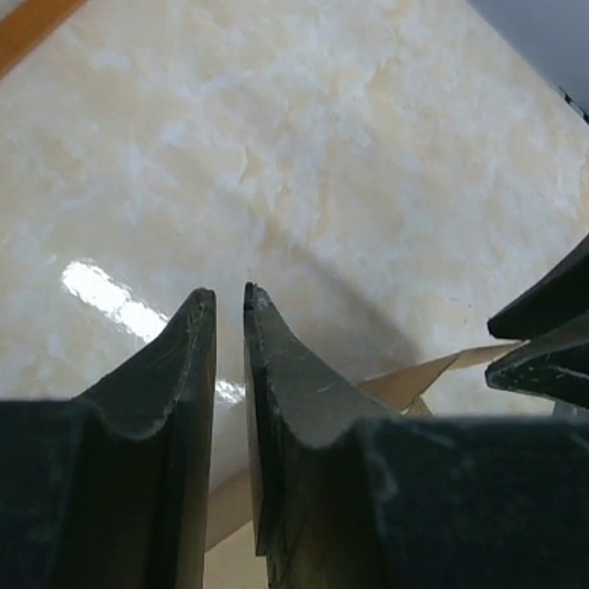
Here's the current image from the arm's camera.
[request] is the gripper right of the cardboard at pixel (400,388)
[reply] No.
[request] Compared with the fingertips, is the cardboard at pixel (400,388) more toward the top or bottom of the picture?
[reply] Bottom.
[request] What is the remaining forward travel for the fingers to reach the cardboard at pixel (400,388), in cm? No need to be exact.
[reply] 6 cm.
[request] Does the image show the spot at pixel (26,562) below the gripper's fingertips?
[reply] Yes.
